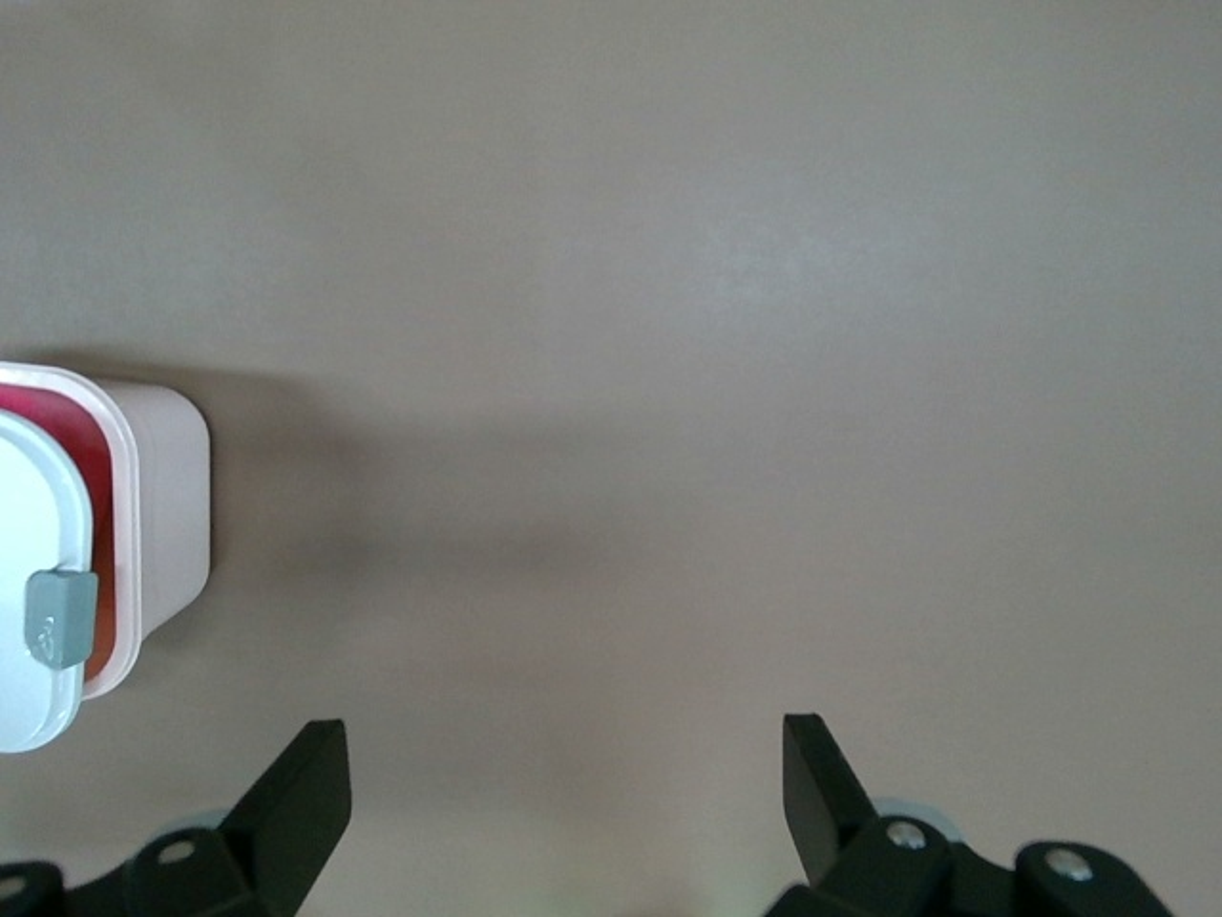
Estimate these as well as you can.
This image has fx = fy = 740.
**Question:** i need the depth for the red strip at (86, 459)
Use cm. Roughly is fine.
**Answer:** 48 cm.

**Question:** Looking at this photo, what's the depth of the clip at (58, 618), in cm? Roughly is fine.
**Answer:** 46 cm.

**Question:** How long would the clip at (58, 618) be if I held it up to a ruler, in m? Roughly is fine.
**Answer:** 0.06 m.

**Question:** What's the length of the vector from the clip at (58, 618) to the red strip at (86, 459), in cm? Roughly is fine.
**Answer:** 10 cm.

